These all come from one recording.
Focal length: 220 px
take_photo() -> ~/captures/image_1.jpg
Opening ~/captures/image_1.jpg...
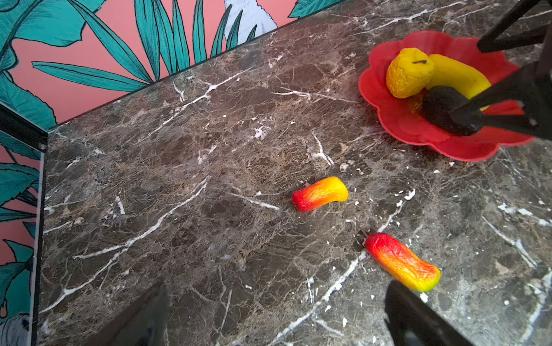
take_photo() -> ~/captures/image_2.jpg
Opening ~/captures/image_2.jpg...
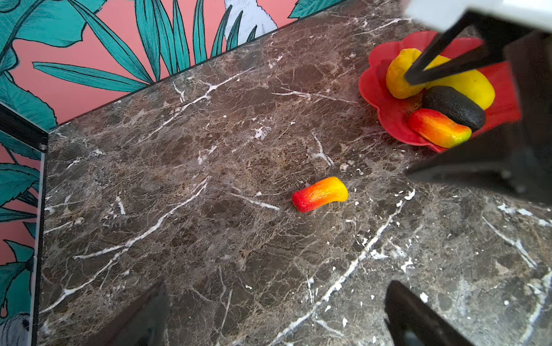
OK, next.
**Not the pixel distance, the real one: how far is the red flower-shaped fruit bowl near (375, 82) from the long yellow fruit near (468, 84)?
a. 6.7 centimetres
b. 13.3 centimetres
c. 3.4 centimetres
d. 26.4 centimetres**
b.

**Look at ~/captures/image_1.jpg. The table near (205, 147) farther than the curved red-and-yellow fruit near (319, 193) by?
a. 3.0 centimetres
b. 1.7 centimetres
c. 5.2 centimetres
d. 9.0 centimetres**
d.

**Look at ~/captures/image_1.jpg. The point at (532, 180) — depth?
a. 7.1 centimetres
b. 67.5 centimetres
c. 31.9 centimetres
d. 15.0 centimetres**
c.

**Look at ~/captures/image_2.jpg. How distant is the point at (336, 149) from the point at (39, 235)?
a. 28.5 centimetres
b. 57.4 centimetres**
b.

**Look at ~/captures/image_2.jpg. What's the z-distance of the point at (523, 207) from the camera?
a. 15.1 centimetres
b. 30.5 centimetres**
b.

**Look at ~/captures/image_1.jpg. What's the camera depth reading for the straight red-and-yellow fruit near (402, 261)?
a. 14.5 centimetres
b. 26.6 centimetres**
b.

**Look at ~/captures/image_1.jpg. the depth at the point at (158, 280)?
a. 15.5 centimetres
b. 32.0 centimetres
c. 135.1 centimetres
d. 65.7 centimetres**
b.

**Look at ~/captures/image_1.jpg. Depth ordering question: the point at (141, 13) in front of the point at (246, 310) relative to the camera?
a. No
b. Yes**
a.

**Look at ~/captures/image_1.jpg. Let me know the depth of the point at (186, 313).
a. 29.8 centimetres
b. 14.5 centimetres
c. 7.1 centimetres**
a.

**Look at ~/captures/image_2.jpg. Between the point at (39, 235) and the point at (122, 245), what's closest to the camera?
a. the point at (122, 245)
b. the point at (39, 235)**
a.

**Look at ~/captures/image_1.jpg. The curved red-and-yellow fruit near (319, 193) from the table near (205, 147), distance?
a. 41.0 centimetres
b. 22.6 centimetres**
b.

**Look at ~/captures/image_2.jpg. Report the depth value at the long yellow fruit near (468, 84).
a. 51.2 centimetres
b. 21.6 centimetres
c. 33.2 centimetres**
c.

